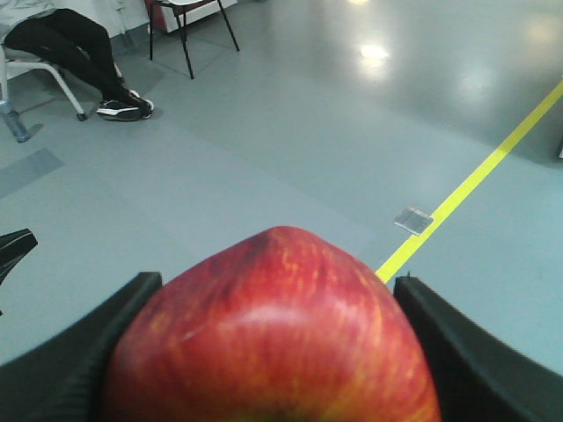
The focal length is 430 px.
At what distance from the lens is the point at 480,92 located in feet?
7.806

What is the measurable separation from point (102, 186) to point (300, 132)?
39.75 inches

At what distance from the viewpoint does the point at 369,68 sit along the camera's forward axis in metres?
2.724

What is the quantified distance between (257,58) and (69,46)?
1.187 metres

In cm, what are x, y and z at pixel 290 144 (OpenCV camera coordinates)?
(5.2, -26.3, 219.5)

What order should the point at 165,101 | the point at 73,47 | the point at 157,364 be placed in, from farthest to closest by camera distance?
the point at 165,101
the point at 73,47
the point at 157,364

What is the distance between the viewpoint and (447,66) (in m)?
2.636

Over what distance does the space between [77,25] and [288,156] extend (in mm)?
1336

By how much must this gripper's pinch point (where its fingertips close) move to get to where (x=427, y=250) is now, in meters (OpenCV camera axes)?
(0.538, 0.167, 1.484)

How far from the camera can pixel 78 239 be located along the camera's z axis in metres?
1.831

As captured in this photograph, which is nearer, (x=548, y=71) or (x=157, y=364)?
(x=157, y=364)

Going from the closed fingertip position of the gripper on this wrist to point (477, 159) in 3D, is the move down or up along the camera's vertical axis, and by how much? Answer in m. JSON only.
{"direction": "up", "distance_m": 0.196}

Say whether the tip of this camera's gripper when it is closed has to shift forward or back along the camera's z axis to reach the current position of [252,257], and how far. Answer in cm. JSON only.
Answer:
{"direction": "back", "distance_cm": 2.2}

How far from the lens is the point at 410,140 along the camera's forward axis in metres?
2.122

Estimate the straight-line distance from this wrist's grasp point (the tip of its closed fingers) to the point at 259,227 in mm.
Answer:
1661

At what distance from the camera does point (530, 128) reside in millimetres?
2092

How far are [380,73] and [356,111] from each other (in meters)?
0.457

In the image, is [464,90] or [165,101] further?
[165,101]

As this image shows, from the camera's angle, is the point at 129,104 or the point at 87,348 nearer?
the point at 87,348

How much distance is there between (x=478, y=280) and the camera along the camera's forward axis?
148.6cm

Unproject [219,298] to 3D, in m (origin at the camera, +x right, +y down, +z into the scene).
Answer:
(-0.012, 0.020, 0.087)

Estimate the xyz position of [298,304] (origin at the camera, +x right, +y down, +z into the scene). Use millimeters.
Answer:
(4, 21, 85)

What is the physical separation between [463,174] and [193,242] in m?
1.186

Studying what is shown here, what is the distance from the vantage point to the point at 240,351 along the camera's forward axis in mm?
79

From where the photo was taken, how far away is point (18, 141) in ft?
8.079

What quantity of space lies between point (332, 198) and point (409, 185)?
337mm

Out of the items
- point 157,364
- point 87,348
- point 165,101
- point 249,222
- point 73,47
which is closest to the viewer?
point 87,348
